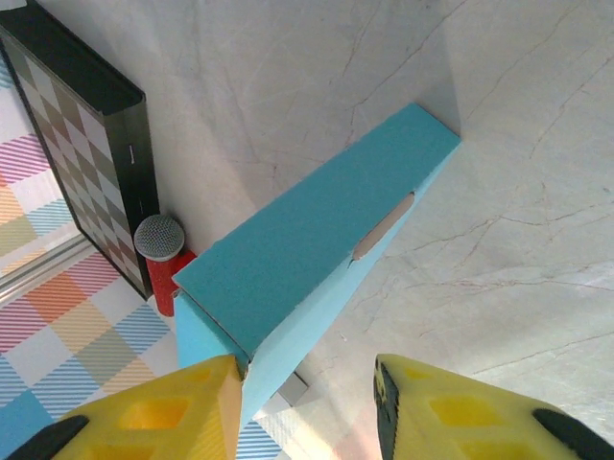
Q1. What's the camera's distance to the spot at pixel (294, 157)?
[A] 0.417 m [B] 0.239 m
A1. [B] 0.239 m

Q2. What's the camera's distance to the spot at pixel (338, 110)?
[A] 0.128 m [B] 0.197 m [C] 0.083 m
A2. [B] 0.197 m

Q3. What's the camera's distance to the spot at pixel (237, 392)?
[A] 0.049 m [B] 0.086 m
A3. [B] 0.086 m

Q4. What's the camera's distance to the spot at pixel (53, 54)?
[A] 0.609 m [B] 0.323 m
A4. [B] 0.323 m

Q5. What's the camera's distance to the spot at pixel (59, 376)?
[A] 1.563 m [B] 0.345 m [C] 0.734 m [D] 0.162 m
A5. [C] 0.734 m

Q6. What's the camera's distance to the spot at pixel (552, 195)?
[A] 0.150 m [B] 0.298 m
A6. [A] 0.150 m

